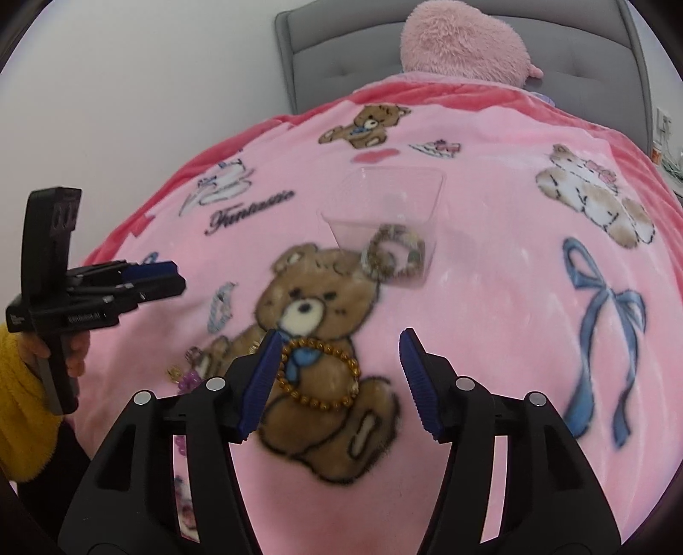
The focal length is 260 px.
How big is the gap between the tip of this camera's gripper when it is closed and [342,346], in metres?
0.073

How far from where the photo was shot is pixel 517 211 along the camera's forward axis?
0.237m

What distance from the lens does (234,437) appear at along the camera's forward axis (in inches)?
2.41

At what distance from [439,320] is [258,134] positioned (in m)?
0.844

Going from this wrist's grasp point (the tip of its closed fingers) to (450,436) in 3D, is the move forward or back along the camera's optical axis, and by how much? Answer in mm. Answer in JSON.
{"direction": "back", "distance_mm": 67}

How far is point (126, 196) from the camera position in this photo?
68.1cm

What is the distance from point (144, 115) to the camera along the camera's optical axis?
626 millimetres

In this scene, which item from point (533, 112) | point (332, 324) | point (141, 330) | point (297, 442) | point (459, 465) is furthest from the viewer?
point (533, 112)

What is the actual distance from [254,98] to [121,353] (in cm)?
113.3

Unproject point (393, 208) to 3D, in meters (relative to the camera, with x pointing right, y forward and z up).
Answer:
(0.066, 0.312, 0.075)

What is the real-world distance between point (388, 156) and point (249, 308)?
0.332 metres

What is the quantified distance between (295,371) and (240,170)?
0.504 m

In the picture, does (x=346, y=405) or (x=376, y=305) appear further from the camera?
(x=376, y=305)

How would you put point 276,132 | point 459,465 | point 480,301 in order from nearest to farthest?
1. point 459,465
2. point 480,301
3. point 276,132

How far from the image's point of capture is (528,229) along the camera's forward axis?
0.216 m

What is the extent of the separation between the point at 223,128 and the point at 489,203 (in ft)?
3.436

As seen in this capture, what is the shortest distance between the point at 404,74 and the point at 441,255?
0.662 meters

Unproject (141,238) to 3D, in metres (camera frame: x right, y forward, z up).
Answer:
(-0.469, 0.488, 0.074)

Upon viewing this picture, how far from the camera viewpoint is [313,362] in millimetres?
193

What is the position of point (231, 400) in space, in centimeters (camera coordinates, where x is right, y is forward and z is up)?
(-3.4, 7.1, -4.1)

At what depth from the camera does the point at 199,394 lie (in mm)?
67

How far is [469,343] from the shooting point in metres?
0.165

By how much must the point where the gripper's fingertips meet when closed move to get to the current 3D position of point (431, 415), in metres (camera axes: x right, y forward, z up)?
(0.028, -0.059, -0.009)

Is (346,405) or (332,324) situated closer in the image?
(346,405)

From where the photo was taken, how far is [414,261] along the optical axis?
0.239m

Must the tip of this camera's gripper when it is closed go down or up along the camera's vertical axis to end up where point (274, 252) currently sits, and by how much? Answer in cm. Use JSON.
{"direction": "up", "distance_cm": 5.8}

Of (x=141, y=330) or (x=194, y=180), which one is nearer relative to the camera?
(x=141, y=330)
